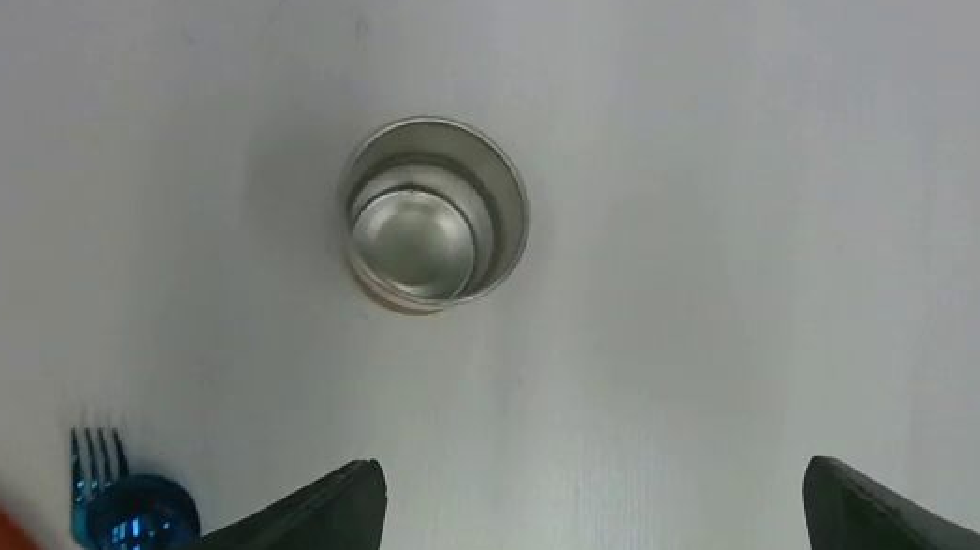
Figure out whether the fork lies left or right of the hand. Easy: left.
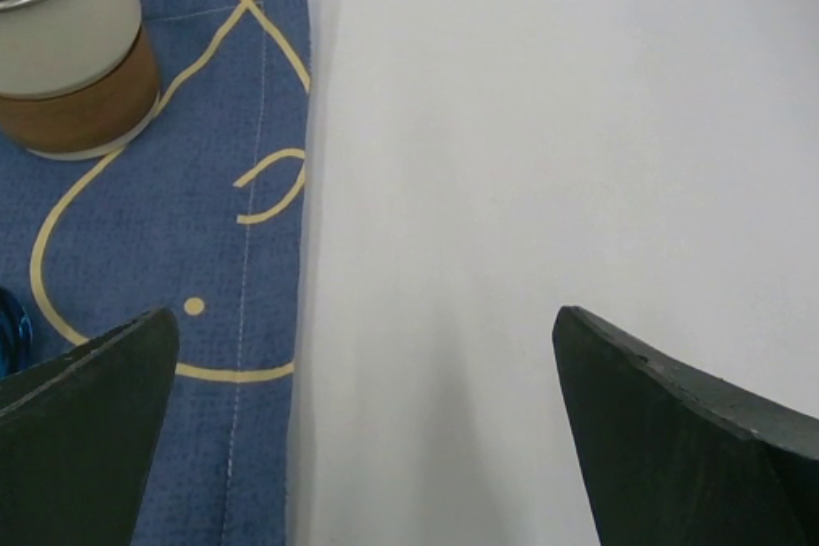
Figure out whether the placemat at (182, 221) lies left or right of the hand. Easy: left.
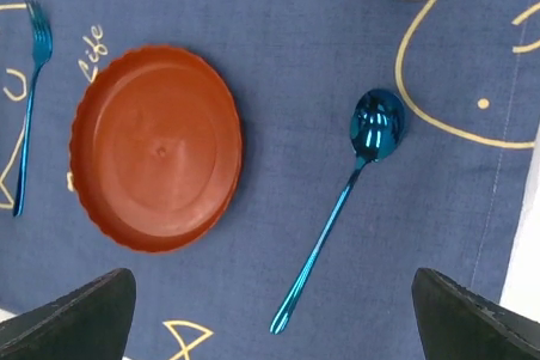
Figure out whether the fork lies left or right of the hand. Easy: left.
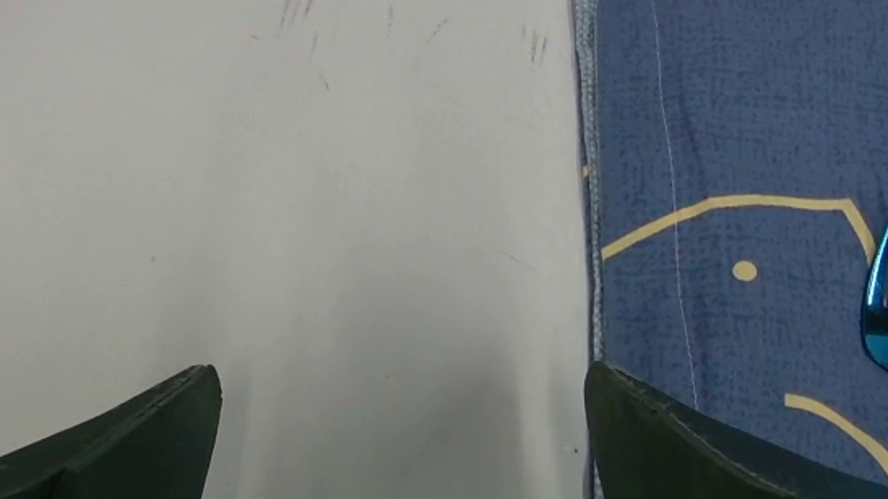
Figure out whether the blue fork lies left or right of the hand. Easy: right.
